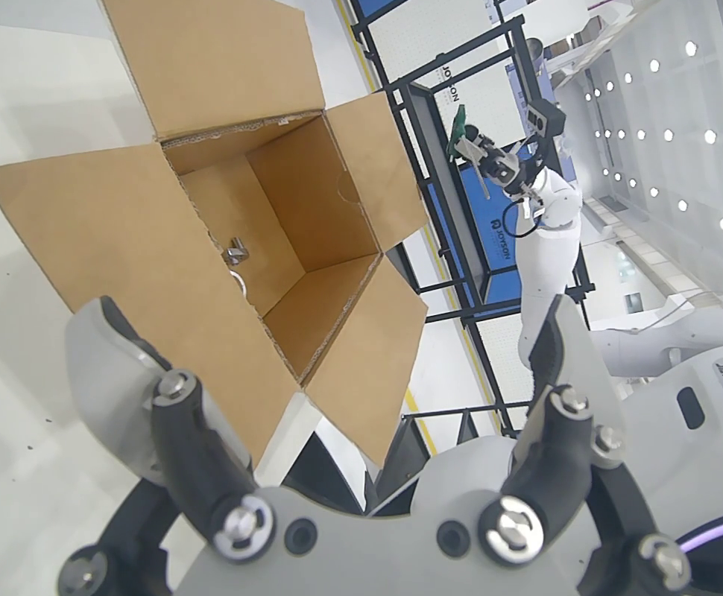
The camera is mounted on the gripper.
**Question:** Could you check which is nearer to the camera, the surface at (124,59) or the surface at (280,40)? Answer in a sentence.
**Answer:** The surface at (124,59) is closest.

**Question:** I'd like to know how much farther the surface at (347,13) is than the surface at (252,357) from where the camera is. Tell me briefly.
**Answer:** Approximately 2569 mm.

**Question:** Is distance camera to the surface at (529,168) smaller than 300 mm? (yes/no)
**Answer:** No.

**Question:** What's the distance from my viewpoint to the surface at (225,176)? Answer in a sentence.
**Answer:** The surface at (225,176) sits about 512 mm away.

**Question:** Could you estimate how far the surface at (37,416) is from the camera? Tell me briefly.
**Answer:** 287 mm from the camera.

